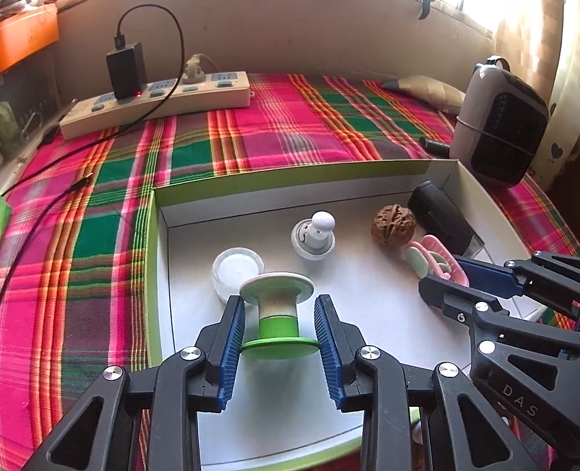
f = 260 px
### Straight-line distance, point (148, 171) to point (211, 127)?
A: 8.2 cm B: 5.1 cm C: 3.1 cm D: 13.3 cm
A

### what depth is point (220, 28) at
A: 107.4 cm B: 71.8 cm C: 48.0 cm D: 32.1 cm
D

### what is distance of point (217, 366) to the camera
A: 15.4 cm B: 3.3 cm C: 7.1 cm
C

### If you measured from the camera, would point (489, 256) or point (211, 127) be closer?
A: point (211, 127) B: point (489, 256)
B

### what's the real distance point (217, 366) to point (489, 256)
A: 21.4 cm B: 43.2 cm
A

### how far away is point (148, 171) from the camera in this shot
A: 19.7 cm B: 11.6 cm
A

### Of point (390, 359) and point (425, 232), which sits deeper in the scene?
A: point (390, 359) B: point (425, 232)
B

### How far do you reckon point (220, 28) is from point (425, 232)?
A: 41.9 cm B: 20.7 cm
A

